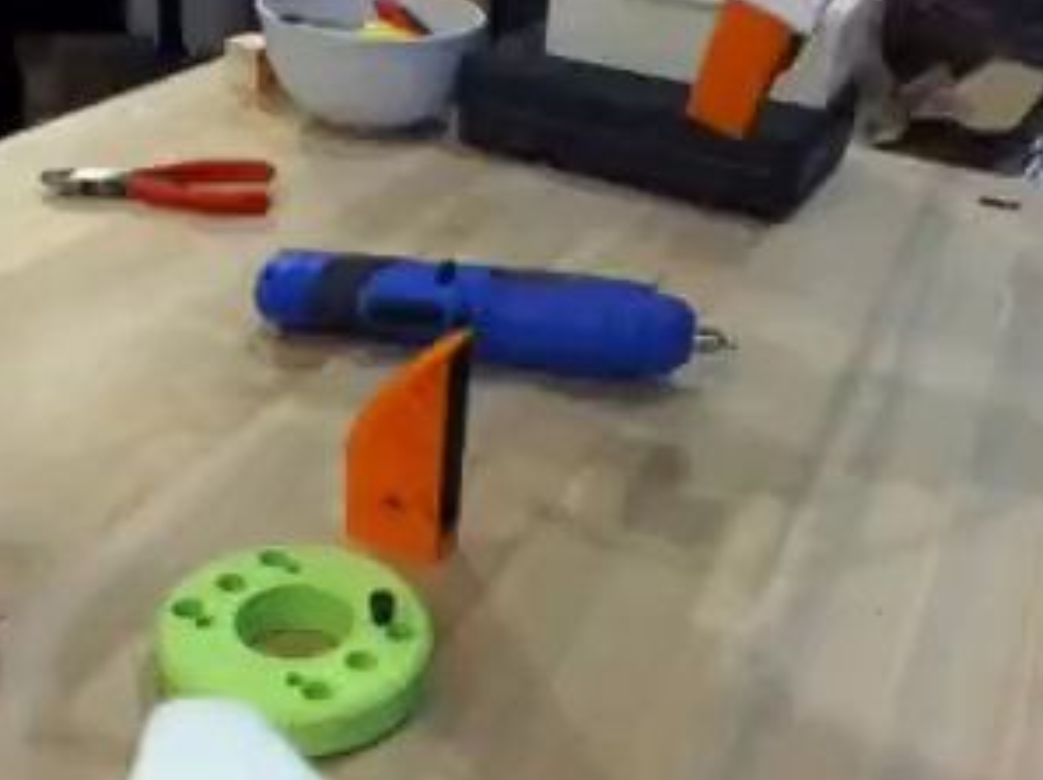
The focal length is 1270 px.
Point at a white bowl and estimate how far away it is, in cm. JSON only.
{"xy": [369, 85], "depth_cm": 81.2}
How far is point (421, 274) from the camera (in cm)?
59.0
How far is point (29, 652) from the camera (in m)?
0.42
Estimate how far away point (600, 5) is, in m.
0.81
